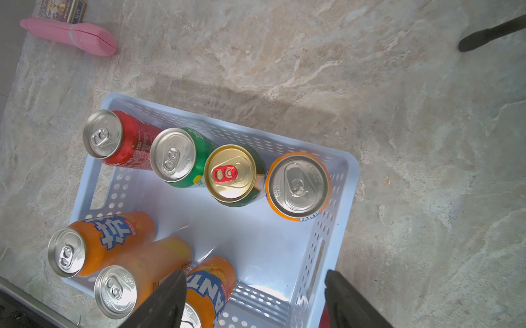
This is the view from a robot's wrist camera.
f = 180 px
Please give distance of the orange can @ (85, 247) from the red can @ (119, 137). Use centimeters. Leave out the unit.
12.6
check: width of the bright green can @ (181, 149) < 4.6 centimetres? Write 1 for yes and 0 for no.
0
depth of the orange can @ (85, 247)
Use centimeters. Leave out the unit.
21.4
